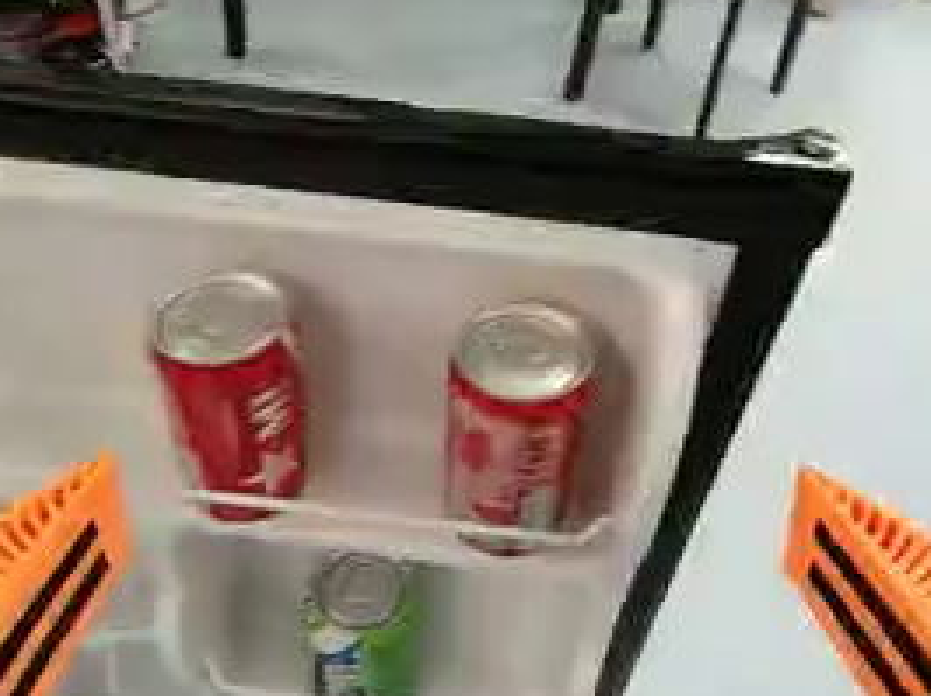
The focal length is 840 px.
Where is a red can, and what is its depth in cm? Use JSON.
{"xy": [229, 354], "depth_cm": 30.9}
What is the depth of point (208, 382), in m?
0.311
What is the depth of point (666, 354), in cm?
30.0
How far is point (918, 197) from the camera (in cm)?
181.3
